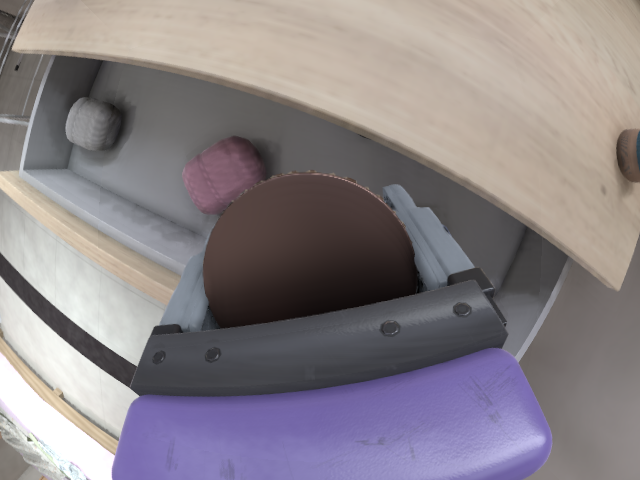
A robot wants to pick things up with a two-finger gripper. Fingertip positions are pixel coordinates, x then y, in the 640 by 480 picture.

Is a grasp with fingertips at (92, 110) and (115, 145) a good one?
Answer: No

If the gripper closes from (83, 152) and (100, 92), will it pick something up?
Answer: Yes

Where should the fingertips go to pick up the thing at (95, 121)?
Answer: [[83, 150], [109, 96]]

